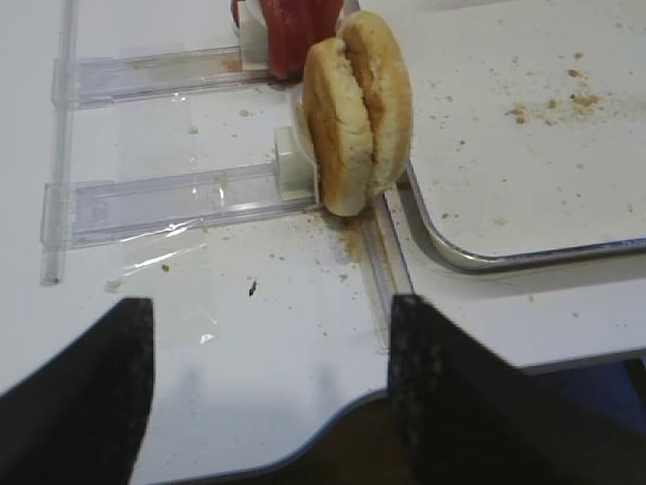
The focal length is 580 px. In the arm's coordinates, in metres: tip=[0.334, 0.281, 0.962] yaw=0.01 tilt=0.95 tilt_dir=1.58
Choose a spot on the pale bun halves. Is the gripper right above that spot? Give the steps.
Pale bun halves: at (358, 109)
Spot straight below the gripper: (268, 464)
Gap right in the image ~ 0.040 m
Gap up in the image ~ 0.129 m
Image right, in the arm's axes = (cos(yaw), sin(yaw)) = (cos(0.01), sin(0.01)) = (1.000, 0.010)
Image up, in the arm's axes = (-sin(yaw), cos(yaw)) = (-0.010, 1.000)
Move = gap right * image right + gap up * image up = 0.040 * (1.000, 0.010) + 0.129 * (-0.010, 1.000) = (0.039, 0.129) m
Goal = tip + move = (0.334, 0.281) + (0.039, 0.129) = (0.373, 0.410) m
Length of the move = sqrt(0.039**2 + 0.129**2) = 0.135 m
Lined up (within 0.02 m)? 0.135 >= 0.02, so no
